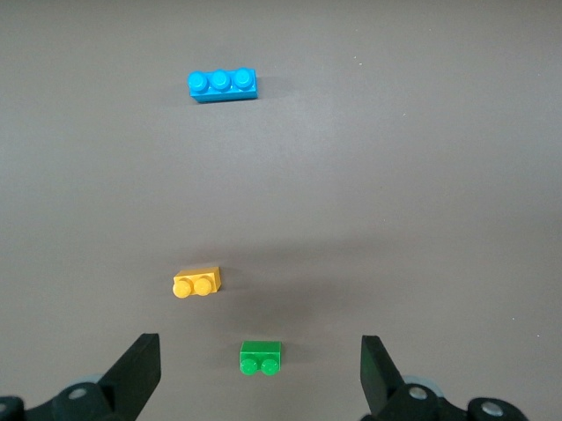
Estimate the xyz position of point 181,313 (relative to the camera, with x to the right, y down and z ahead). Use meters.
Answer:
(-0.163, 0.169, 0.558)

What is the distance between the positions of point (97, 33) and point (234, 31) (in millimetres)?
207

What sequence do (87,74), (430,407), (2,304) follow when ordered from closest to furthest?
(430,407), (87,74), (2,304)

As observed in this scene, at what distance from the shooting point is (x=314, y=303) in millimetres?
556

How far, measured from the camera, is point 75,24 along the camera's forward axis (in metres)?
0.513

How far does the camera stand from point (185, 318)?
1.835 ft

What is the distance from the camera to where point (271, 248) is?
21.52 inches

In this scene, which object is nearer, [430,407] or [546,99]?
[430,407]

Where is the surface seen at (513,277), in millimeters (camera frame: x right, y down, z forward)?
(380, 110, 549)

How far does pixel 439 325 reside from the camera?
55.8 centimetres

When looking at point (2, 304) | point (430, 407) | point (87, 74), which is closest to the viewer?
point (430, 407)

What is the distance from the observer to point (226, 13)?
0.511m

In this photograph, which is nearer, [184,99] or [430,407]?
[430,407]

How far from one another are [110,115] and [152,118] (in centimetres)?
6.6

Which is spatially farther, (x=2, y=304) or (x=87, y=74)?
(x=2, y=304)

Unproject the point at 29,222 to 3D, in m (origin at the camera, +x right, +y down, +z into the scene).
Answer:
(-0.402, 0.019, 0.543)

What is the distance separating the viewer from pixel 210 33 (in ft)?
1.686

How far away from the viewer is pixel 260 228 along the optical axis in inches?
21.39

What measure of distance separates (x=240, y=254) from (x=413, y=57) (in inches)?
15.88

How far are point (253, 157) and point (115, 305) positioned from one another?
0.331 meters

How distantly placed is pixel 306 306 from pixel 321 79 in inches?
14.08

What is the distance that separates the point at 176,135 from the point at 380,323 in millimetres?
447

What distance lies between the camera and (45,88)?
1.714ft
